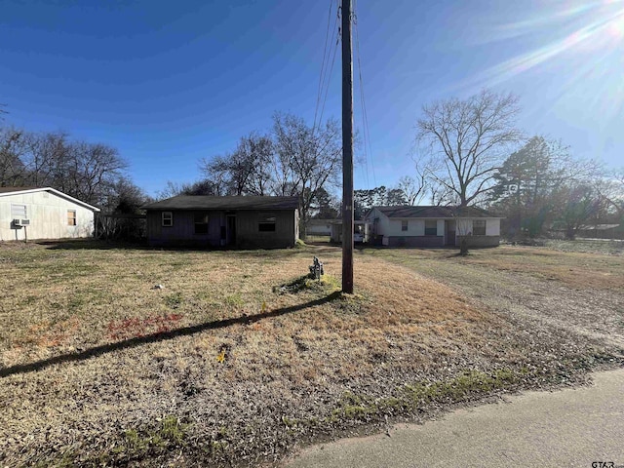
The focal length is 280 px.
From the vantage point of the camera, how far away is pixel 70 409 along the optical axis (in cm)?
232

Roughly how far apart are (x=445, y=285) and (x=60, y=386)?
7.73 m

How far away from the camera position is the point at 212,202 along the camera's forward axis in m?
18.6

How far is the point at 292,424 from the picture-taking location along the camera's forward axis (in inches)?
87.7

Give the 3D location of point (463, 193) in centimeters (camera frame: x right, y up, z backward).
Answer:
(1615, 431, -2991)

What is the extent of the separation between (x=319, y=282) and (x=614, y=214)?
50.5 meters

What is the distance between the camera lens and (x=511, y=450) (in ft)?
6.38

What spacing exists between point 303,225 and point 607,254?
2368 centimetres

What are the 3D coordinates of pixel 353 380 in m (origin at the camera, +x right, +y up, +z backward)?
(0.42, -1.50, -2.87)

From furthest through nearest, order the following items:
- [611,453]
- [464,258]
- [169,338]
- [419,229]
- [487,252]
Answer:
[419,229]
[487,252]
[464,258]
[169,338]
[611,453]

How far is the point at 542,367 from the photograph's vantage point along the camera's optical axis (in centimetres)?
320

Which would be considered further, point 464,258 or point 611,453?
point 464,258

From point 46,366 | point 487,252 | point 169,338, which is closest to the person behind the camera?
point 46,366

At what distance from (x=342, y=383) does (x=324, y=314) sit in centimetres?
194

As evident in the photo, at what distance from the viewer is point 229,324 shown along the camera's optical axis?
4.28m

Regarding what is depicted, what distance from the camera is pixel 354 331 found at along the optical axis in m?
4.07

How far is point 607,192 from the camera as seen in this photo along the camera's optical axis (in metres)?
35.5

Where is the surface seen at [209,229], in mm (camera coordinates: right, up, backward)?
(-6606, 282, -18031)

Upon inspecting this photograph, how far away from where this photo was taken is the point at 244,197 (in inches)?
795

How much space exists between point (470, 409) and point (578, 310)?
4815 millimetres

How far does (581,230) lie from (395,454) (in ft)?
169

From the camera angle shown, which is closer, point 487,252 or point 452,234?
point 487,252
